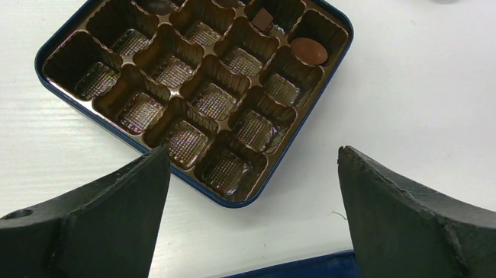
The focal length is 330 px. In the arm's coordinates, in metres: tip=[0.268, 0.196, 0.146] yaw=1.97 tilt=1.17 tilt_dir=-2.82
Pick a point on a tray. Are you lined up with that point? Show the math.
Tray: pixel (191, 81)
Going straight down, the gripper lands at: (225, 177)
Offset right in the picture ≈ -0.031 m
Offset up in the picture ≈ 0.072 m
Picture right, in the arm's axes = (cos(yaw), sin(yaw)) = (cos(1.97), sin(1.97)) = (-0.389, 0.921)
Picture up, in the arm's axes = (-sin(yaw), cos(yaw)) = (-0.921, -0.389)
Move = offset right · picture right + offset up · picture up = -0.031 · (-0.389, 0.921) + 0.072 · (-0.921, -0.389) = (-0.054, -0.057) m
Target = tip + move = (0.268, 0.196) + (-0.054, -0.057) = (0.214, 0.139) m
Distance to move = √((-0.054)² + (-0.057)²) = 0.079 m
Lined up (within 0.02 m)? 0.079 ≥ 0.02, so no
